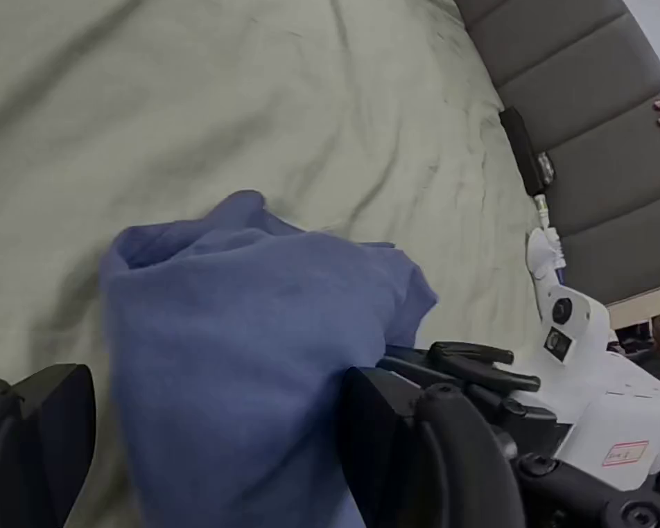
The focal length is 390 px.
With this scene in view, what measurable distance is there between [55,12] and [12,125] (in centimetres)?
7.1

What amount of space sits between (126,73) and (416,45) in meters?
0.427

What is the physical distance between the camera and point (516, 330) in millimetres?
460

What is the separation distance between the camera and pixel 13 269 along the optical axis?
4.20 inches

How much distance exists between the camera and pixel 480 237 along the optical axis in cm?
42.8

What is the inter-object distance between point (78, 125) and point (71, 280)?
68 millimetres

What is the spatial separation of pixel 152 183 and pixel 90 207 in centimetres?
3.2

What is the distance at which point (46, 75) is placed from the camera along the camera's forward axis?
12.4 cm

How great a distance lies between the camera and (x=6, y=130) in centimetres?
10.9

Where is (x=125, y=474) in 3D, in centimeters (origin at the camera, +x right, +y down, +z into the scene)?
(-7.0, 8.3, 12.3)

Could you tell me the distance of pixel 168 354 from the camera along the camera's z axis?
10.6 centimetres

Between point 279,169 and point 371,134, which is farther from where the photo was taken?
point 371,134

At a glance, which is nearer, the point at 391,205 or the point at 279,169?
the point at 279,169

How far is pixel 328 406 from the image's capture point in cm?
12.0

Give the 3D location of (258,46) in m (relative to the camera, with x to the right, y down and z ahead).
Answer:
(-0.042, -0.145, 0.233)

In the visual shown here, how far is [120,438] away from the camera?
125 mm

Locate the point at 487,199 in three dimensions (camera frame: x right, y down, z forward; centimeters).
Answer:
(20.2, -7.4, 48.1)

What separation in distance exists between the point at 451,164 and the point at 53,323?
0.403 meters

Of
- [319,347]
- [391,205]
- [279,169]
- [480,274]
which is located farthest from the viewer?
[480,274]

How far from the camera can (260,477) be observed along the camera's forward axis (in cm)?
10.4

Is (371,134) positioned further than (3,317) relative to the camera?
Yes

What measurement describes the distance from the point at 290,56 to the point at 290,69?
1.4cm

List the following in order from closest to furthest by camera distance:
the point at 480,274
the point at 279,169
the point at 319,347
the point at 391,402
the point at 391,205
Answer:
the point at 391,402, the point at 319,347, the point at 279,169, the point at 391,205, the point at 480,274
